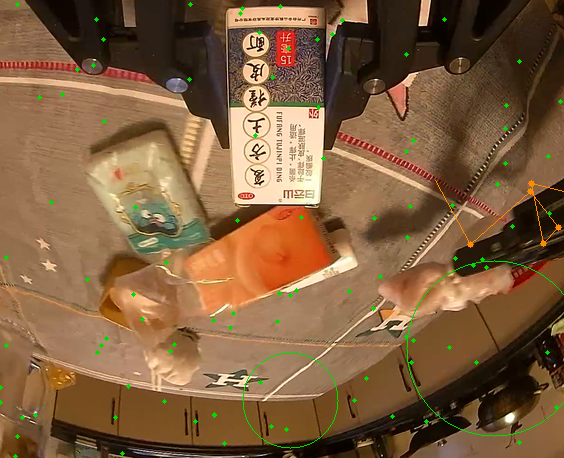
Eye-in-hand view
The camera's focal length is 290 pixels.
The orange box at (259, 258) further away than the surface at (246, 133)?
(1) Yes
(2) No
1
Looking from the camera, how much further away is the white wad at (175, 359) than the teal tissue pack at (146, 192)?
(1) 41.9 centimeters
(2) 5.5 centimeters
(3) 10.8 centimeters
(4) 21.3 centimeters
3
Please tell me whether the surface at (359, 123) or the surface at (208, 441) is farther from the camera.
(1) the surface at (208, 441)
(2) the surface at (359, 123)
1
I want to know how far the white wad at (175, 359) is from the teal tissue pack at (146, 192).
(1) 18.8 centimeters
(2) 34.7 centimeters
1
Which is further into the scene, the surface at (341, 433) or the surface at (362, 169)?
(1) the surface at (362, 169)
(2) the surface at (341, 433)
2
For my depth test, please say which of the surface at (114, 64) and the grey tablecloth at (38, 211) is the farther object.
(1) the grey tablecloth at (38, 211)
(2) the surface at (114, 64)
1
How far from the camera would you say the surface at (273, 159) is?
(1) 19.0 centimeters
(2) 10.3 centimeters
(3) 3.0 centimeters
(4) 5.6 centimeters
2
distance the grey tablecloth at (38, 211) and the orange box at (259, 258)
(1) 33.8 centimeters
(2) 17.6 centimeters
2
